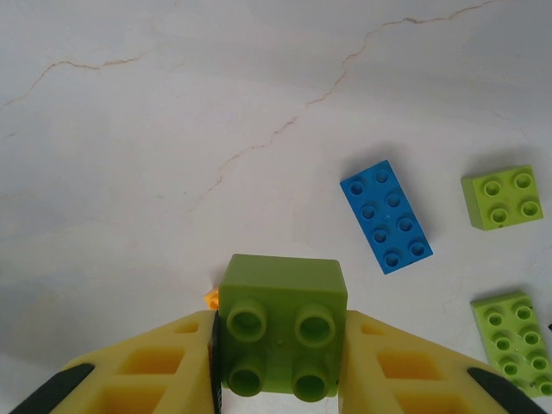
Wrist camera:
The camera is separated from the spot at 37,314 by 27.9 cm.
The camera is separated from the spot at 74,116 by 25.7 cm.
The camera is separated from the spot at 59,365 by 27.9 cm.
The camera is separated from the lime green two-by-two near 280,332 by 8.4 cm.
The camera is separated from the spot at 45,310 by 27.7 cm.
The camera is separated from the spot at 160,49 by 24.0 cm.
